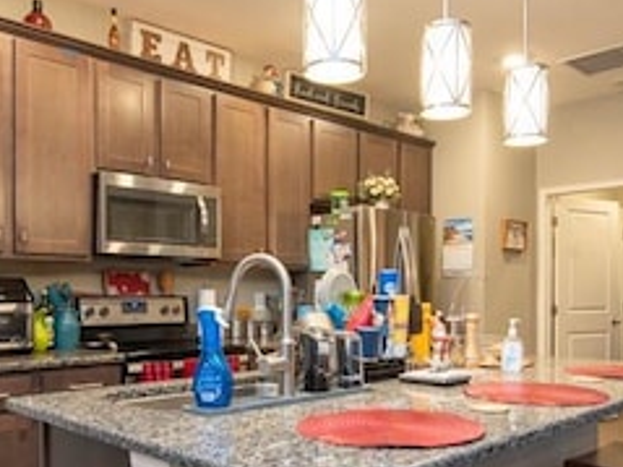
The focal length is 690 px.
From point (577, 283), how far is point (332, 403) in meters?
4.63

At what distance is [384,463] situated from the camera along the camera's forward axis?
1.12m

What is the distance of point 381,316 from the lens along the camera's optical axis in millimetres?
2251

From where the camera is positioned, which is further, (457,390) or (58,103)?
(58,103)

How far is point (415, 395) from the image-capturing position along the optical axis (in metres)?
1.83

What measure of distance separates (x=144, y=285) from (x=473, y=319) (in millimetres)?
2074

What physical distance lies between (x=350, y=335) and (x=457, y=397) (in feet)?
1.18

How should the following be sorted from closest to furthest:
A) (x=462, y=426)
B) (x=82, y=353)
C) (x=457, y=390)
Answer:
(x=462, y=426), (x=457, y=390), (x=82, y=353)

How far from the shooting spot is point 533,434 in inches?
54.6

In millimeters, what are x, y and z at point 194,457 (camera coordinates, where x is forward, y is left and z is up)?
(1119, 196, -379)

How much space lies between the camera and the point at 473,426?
1406mm

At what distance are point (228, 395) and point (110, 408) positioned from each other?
0.91 ft

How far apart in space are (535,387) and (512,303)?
359cm

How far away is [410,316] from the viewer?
8.03 feet

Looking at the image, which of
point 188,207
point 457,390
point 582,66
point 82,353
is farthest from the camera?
point 582,66

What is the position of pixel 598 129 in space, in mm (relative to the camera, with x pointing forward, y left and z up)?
(5458, -2222, 776)

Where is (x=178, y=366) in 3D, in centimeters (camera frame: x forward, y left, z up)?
(337, 66, -67)

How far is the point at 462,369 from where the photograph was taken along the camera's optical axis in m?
2.31

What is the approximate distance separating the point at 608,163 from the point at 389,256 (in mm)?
2067

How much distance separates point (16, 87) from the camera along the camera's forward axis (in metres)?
3.12

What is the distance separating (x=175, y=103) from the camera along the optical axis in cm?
380

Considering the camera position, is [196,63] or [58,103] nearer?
[58,103]

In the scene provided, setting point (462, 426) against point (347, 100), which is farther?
point (347, 100)
